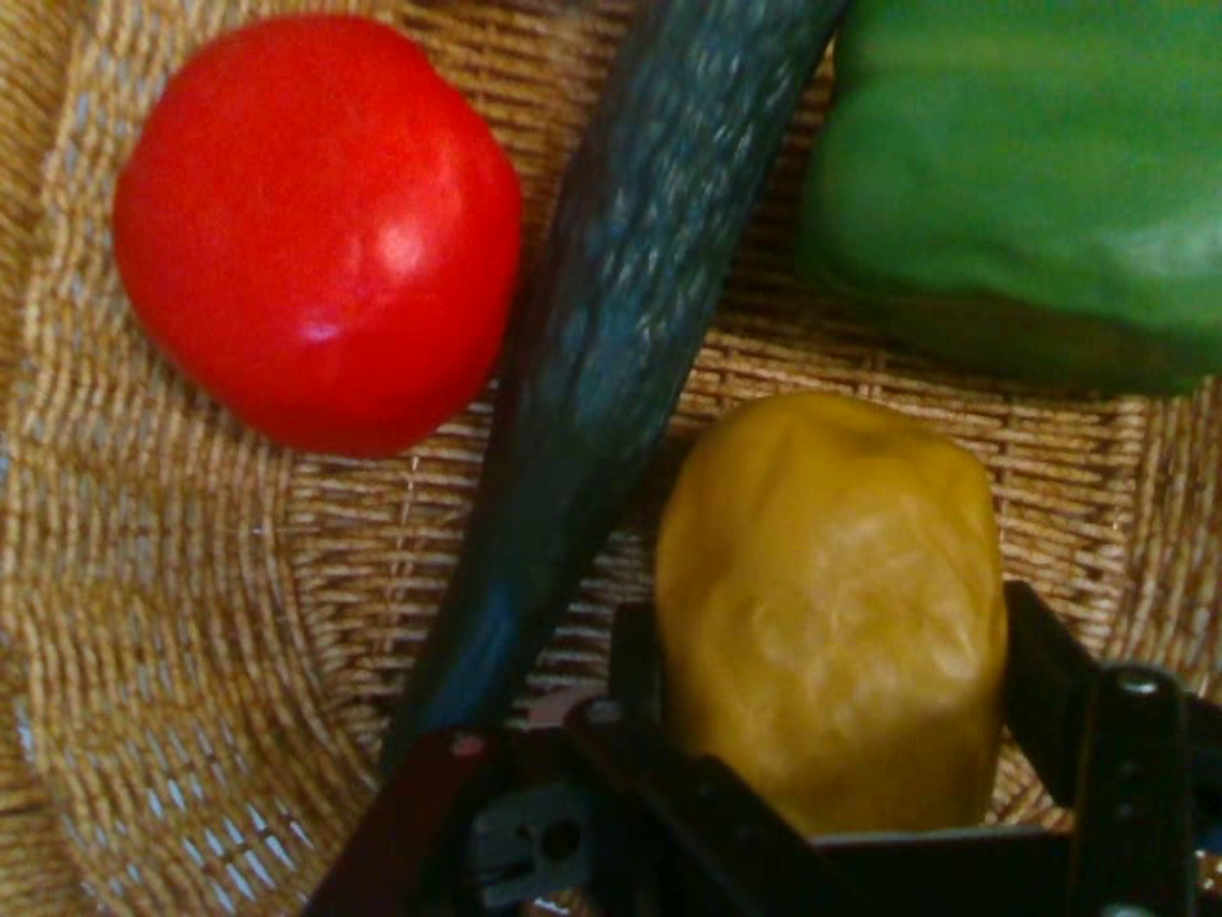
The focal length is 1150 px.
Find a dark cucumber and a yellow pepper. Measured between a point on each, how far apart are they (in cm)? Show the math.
Dark cucumber: pixel (606, 346), depth ≈ 18.9 cm
Yellow pepper: pixel (835, 598), depth ≈ 15.7 cm
Gap in the image plane ≈ 4.9 cm
Depth gap = 18.9 - 15.7 = 3.2 cm
Distance = sqrt(gap in the image plane^2 + depth gap^2) = sqrt(4.9^2 + 3.2^2) = 5.9 cm
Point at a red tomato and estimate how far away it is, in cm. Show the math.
Pixel: (317, 232)
Edge pixels: (178, 73), (470, 401)
Apparent span = sqrt((470 - 178)^2 + (401 - 73)^2) = 439 px
Real span ≈ 7.4 cm
Depth = focal length * real span / apparent span = 1150 * 7.4 / 439 = 19.4 cm
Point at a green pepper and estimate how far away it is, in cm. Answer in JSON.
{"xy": [1030, 176], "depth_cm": 17.1}
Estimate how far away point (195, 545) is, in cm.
23.0
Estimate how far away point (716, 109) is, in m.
0.185
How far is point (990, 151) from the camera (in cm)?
17.3
